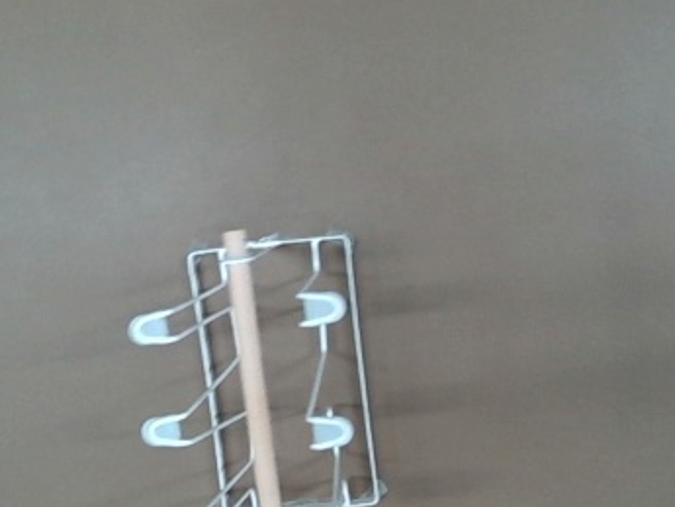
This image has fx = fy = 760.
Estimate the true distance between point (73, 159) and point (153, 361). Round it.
approx. 18cm

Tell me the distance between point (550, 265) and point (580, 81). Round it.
approx. 15cm

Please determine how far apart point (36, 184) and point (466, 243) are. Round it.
approx. 36cm

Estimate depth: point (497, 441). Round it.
approx. 63cm

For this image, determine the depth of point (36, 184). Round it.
approx. 63cm

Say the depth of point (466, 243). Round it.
approx. 62cm

